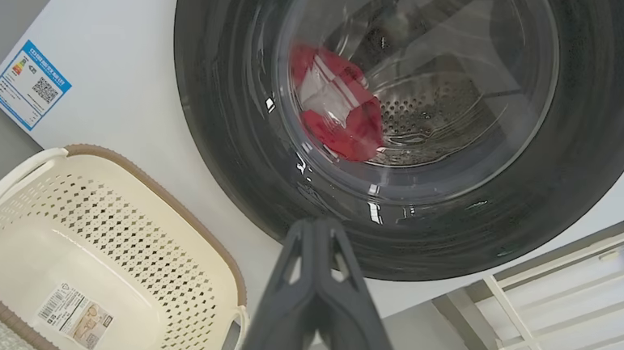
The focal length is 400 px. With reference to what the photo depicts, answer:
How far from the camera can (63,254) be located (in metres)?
0.479

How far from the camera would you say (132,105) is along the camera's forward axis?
45.1 centimetres

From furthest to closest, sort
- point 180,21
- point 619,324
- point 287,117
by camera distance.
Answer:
point 619,324, point 287,117, point 180,21

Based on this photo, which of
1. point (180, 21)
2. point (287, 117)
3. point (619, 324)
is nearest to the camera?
point (180, 21)

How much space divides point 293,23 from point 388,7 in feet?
0.365

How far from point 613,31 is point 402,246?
29.6cm

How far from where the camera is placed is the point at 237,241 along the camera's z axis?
0.538 metres

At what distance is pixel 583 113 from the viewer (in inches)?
14.49

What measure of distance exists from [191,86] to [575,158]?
39.9 centimetres

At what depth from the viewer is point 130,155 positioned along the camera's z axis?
1.602 ft

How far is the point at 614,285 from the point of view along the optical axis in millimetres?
1270

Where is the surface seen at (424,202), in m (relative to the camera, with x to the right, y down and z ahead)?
(0.135, 0.033, 0.467)

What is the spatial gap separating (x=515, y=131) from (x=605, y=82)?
0.321 ft

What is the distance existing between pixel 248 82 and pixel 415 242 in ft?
0.859

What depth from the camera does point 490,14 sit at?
0.381m

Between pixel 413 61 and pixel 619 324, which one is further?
pixel 619 324

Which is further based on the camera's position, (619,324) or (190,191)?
(619,324)

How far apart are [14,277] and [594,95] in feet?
2.029

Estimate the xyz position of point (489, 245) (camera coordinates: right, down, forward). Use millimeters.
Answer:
(201, 80, 440)

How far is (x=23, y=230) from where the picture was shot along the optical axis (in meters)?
0.451

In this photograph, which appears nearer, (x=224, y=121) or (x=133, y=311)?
(x=224, y=121)

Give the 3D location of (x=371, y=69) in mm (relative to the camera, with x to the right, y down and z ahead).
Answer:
(77, -138, 501)

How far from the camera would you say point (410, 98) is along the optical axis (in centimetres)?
49.6
